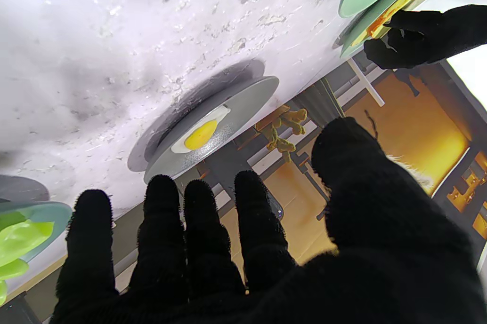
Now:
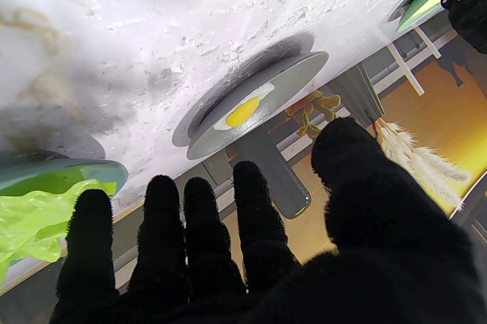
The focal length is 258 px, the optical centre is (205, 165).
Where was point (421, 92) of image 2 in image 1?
[382, 103]
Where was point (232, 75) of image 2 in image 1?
[180, 103]
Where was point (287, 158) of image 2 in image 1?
[258, 172]
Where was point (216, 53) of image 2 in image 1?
[153, 87]
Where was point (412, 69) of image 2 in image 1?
[372, 82]
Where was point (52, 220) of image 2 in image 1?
out of view
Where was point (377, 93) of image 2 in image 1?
[341, 106]
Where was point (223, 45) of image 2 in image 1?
[159, 79]
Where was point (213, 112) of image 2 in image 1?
[168, 137]
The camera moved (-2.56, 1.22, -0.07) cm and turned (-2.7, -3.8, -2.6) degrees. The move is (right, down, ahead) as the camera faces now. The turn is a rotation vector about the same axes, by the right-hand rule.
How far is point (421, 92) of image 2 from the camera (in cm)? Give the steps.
Match in image 1: (382, 103)
Lens distortion: small
Corrected for the turn = (382, 103) rotated by (2.7, 3.8, 2.6) degrees = (414, 96)
Parallax in x = 414 - 421 = -7 px, too small to triangulate
Depth by eye ≈ 72.9 cm
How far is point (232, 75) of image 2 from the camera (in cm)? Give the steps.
Match in image 1: (180, 103)
Lens distortion: small
Corrected for the turn = (180, 103) rotated by (2.7, 3.8, 2.6) degrees = (200, 90)
Parallax in x = 200 - 232 = -32 px
Pixels from centre = 200 - 205 = -5 px
Depth = (focal length * move right - pixels from centre * move ahead) / parallax = (258 * (-2.56) - (-5) * (-0.07)) / (-32) = (-660.48 - 0.35) / (-32) = -660.83 / (-32) = 20.7 cm
